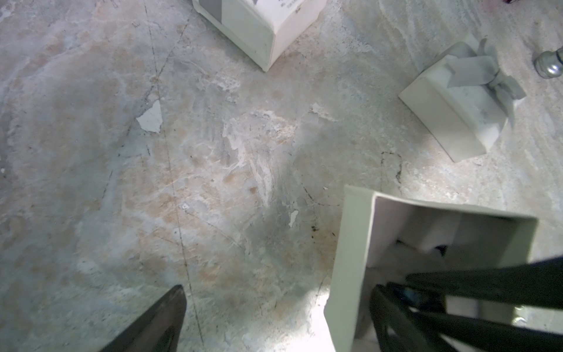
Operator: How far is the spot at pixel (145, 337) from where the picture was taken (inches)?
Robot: That's 2.6 inches.
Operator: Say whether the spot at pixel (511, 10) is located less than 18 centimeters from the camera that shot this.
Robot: No.
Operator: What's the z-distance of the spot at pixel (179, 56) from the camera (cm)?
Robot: About 14.1 centimeters from the camera.
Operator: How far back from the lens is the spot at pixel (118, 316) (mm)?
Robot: About 107 millimeters from the camera.
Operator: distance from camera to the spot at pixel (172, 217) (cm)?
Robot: The camera is 12.1 centimeters from the spot at pixel (172, 217).
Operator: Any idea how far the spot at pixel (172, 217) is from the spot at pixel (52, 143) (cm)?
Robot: 8.1 centimeters
